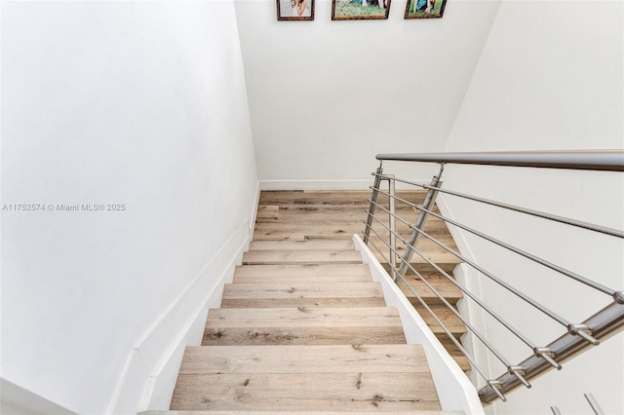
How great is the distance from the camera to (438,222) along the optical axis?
288 cm

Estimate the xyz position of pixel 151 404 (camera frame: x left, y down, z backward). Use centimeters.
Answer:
(52, 64, -78)

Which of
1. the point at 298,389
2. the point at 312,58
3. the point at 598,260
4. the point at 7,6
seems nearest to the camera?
the point at 7,6

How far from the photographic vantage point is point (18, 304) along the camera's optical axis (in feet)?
1.40

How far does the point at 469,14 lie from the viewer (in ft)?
6.95

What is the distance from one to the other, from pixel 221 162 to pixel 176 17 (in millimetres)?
825

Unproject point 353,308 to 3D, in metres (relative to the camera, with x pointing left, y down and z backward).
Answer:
(-0.23, 0.56, -1.31)

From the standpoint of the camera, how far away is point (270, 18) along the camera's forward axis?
2.14 m

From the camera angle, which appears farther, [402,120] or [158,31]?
[402,120]

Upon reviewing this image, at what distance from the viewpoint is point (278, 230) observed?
281 centimetres

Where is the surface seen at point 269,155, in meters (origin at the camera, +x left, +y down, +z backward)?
(0.55, -0.68, -3.11)

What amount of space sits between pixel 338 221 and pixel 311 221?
0.34m

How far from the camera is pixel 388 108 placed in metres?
2.72

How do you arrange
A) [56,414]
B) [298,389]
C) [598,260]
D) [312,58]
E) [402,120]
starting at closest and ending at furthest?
[56,414] < [298,389] < [598,260] < [312,58] < [402,120]

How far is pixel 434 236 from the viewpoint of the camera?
2.74 m

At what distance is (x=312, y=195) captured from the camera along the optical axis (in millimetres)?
3338

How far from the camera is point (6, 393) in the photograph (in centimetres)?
41

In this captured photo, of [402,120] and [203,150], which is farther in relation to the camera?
[402,120]

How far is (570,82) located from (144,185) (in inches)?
90.0

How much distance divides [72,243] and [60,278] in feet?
0.25

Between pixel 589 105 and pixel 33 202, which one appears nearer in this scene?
pixel 33 202

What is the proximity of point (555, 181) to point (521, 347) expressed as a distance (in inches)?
41.9

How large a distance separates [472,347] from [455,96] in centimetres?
245
